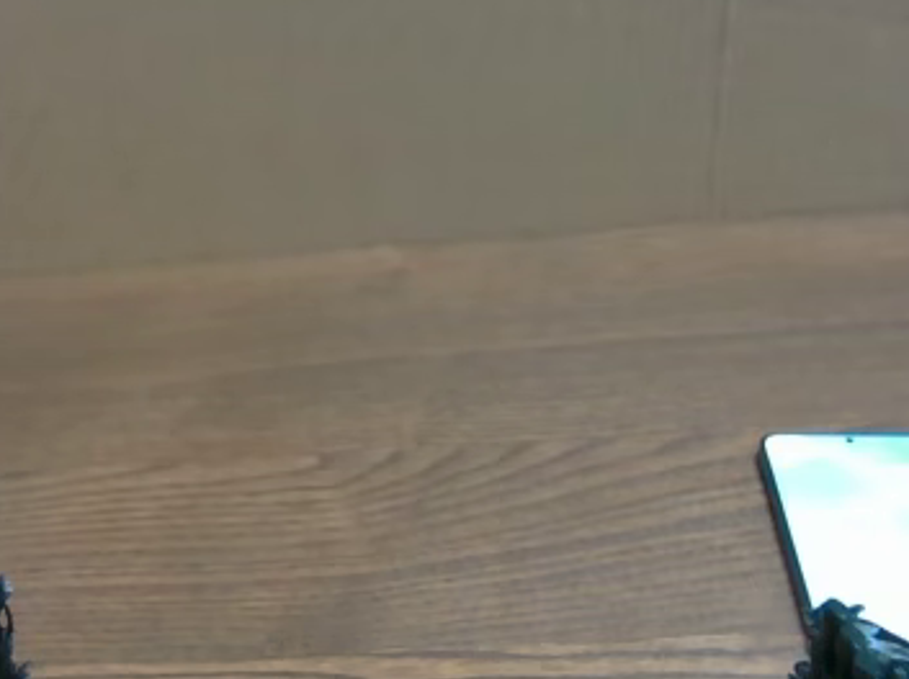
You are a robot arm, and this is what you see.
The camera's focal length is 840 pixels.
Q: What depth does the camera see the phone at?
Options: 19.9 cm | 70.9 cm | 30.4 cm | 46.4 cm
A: 30.4 cm
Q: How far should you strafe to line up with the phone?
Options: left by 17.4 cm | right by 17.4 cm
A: right by 17.4 cm
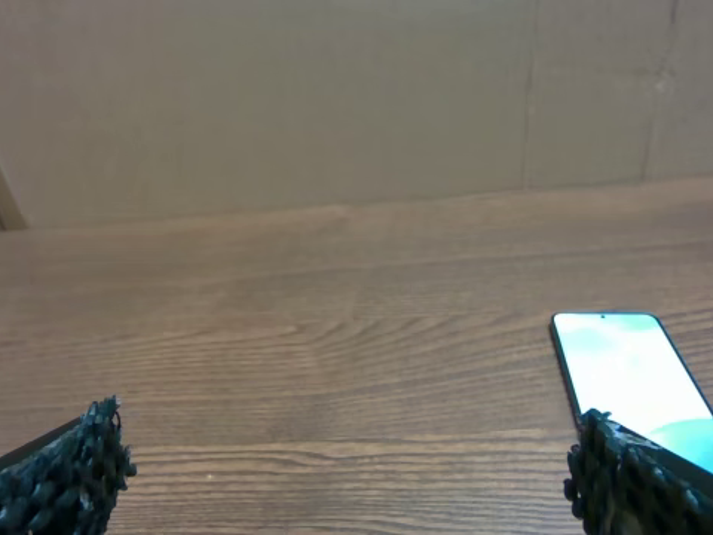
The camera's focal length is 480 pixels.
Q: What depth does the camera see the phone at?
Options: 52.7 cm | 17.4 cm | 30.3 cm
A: 30.3 cm
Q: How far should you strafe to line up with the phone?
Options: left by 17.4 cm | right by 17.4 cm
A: right by 17.4 cm
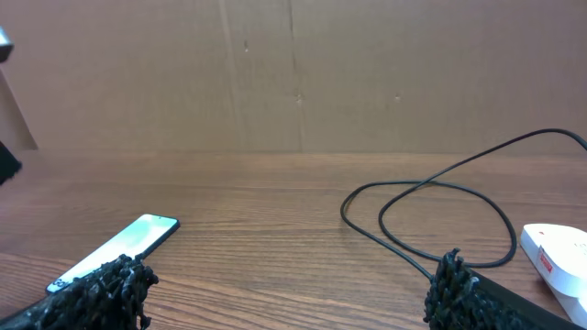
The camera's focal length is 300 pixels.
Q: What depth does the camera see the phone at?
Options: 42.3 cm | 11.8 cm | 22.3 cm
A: 42.3 cm
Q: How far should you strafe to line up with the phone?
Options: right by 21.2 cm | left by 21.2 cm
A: left by 21.2 cm
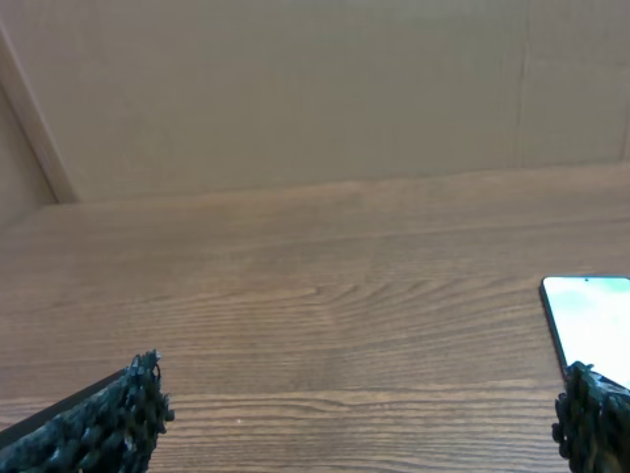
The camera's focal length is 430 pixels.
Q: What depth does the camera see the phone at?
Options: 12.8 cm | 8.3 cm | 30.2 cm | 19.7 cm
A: 30.2 cm
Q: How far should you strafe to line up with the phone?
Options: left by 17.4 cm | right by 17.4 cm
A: right by 17.4 cm
